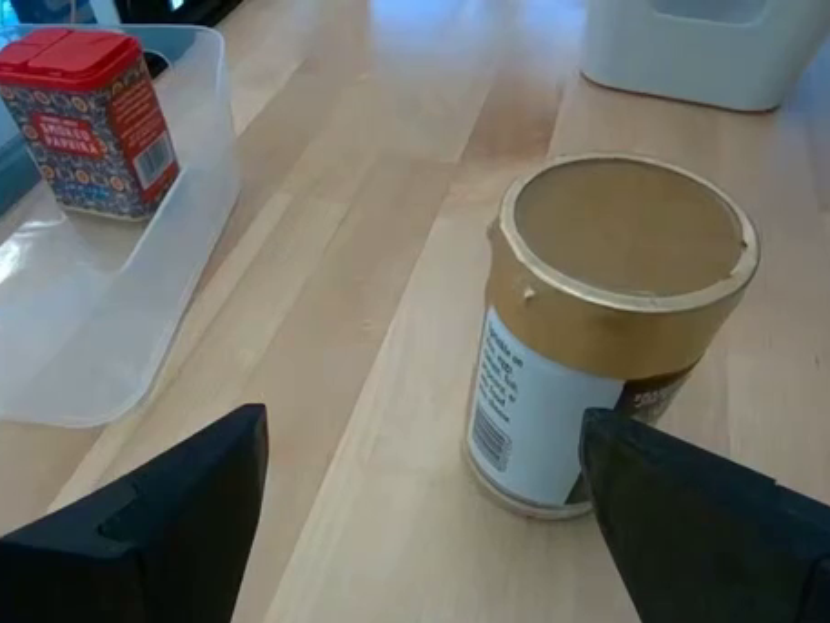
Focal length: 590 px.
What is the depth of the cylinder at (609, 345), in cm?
14.6
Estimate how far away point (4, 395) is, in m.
0.228
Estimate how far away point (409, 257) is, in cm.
29.3
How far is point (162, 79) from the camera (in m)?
0.321
